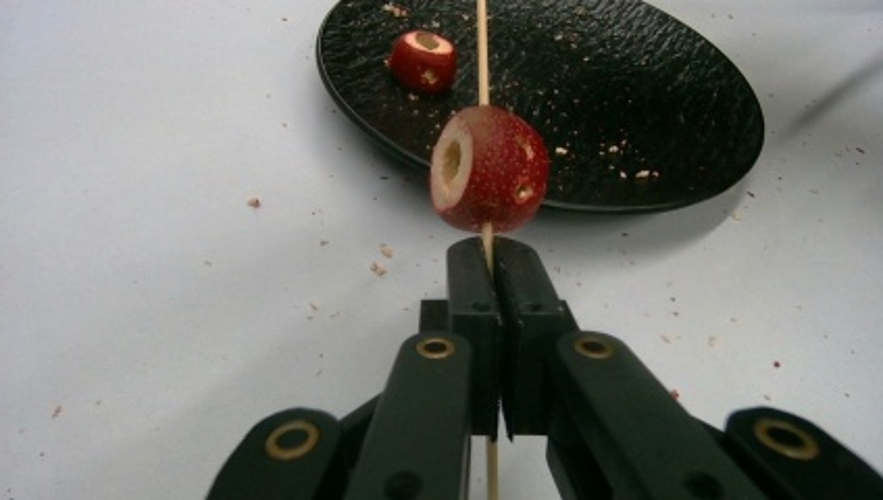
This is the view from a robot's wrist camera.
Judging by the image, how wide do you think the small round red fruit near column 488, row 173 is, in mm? Around 24 mm across.
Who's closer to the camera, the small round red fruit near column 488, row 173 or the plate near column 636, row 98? The small round red fruit, by the look of it.
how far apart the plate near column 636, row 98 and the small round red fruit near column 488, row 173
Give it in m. Somewhere around 0.178 m.
